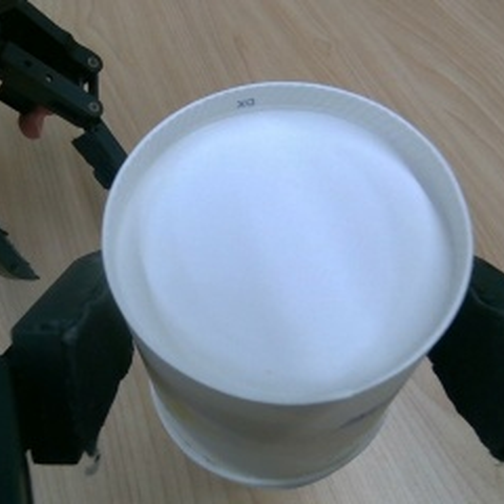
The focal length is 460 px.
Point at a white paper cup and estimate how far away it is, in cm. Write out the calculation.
Pixel: (288, 236)
Edge pixels: (121, 172), (415, 367)
Size in pixels = sqrt((415 - 121)**2 + (367 - 172)**2) = 353 px
Actual size ~ 5.9 cm
Distance from the camera = focal length * actual size / size in pixels = 460 * 5.9 / 353 = 7.7 cm
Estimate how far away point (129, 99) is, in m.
0.339
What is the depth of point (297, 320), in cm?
7.4
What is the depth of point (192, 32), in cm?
36.8
